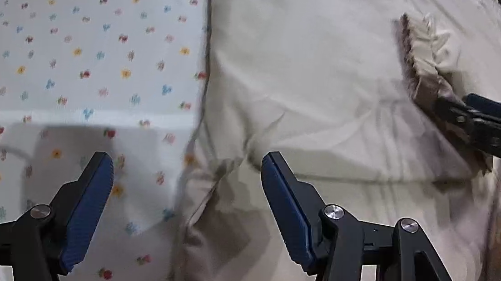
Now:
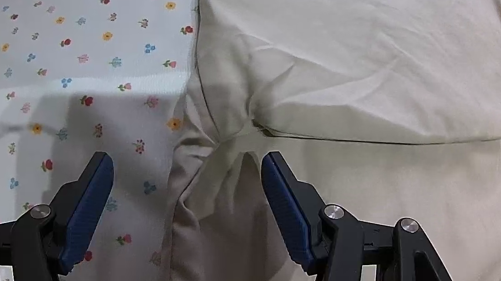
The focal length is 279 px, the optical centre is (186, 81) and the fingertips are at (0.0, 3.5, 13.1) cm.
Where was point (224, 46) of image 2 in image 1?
[228, 95]
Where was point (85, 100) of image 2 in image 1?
[108, 132]
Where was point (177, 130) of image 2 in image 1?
[189, 166]
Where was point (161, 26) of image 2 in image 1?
[175, 70]
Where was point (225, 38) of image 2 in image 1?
[229, 88]
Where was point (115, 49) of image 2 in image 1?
[134, 87]
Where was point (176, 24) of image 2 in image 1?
[189, 70]
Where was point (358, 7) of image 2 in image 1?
[341, 62]
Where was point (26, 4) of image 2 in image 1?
[41, 29]
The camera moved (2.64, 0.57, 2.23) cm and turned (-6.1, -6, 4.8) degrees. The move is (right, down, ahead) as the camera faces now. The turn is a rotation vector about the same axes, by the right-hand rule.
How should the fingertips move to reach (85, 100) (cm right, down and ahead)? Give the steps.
Same point in image 1: (108, 132)
Lens distortion: small
Corrected for the turn = (108, 132) rotated by (6.1, 6, -4.8) degrees = (143, 106)
Shift in x = 143 - 85 = 58 px
Pixels from centre = 143 - 186 = -43 px
Depth = (focal length · move right - pixels from centre · move ahead) / shift = (279 · 2.64 - (-43) · 2.23) / 58 = (736.56 - (-95.89)) / 58 = 832.45 / 58 = 14.4 cm
Right of the camera ≈ -5.4 cm
Down from the camera ≈ 1.0 cm
Offset = (right, down, depth) - fingertips = (-5.4, 1.0, 14.4) - (0.0, 3.5, 13.1) = (-5.4, -2.5, 1.3) cm
Would the fingertips close on that exact spot? no
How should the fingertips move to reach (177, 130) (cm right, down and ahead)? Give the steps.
Same point in image 1: (189, 166)
Lens distortion: small
Corrected for the turn = (189, 166) rotated by (6.1, 6, -4.8) degrees = (224, 133)
Shift in x = 224 - 177 = 47 px
Pixels from centre = 224 - 186 = 38 px
Depth = (focal length · move right - pixels from centre · move ahead) / shift = (279 · 2.64 - 38 · 2.23) / 47 = (736.56 - 84.74) / 47 = 651.82 / 47 = 13.9 cm
Right of the camera = (x - centre x) · depth / focal length = (177 - 186) · 13.9 / 279 = -0.4 cm
Down from the camera = (y - centre y) · depth / focal length = (130 - 81) · 13.9 / 279 = 2.4 cm
Offset = (right, down, depth) - fingertips = (-0.4, 2.4, 13.9) - (0.0, 3.5, 13.1) = (-0.4, -1.1, 0.8) cm
Would the fingertips close on that exact spot? maybe
